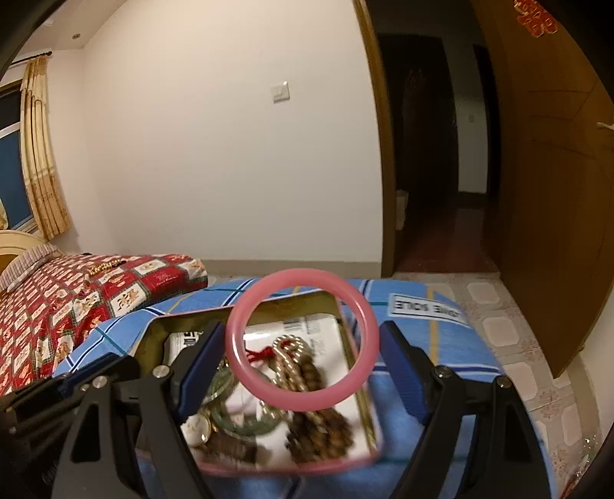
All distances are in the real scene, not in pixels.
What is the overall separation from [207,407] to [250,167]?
1191mm

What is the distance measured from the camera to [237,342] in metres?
0.106

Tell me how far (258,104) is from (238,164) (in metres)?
0.346

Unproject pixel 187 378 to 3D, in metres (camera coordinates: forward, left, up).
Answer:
(0.069, 0.040, -0.041)

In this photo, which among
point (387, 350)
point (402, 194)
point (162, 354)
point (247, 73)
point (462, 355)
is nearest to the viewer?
point (387, 350)

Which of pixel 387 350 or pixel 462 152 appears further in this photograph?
pixel 462 152

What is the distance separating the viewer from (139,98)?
100.6cm

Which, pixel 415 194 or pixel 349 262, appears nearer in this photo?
pixel 349 262

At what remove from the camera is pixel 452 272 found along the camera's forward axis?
1240 millimetres

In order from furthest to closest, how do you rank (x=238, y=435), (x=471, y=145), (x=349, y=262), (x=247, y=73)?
(x=471, y=145), (x=349, y=262), (x=247, y=73), (x=238, y=435)

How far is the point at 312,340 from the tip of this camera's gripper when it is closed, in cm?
9.3

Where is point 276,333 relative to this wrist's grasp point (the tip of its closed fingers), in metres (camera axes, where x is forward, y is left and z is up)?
(0.098, 0.024, -0.034)

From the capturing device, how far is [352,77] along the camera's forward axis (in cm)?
80.8

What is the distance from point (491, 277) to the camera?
3.642 feet

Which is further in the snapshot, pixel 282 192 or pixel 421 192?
pixel 421 192

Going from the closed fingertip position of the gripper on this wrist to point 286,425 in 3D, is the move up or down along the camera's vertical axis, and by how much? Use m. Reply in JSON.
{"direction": "down", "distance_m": 0.086}

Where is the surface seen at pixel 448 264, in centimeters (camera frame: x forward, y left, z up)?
(131.9, -97.0, -1.1)

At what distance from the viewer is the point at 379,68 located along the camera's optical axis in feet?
2.438

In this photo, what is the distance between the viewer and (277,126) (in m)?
1.015

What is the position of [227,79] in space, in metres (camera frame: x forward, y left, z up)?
(0.911, 0.377, 0.958)

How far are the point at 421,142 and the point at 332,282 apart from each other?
2717 millimetres

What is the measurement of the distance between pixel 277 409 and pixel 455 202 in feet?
9.800

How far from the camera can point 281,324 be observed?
23.1cm

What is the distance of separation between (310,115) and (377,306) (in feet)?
3.392

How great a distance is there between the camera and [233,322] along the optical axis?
0.368 ft

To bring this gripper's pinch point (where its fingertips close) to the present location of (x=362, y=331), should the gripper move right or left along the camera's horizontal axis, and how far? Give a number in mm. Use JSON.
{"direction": "right", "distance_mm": 31}

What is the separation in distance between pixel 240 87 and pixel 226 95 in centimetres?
9.3
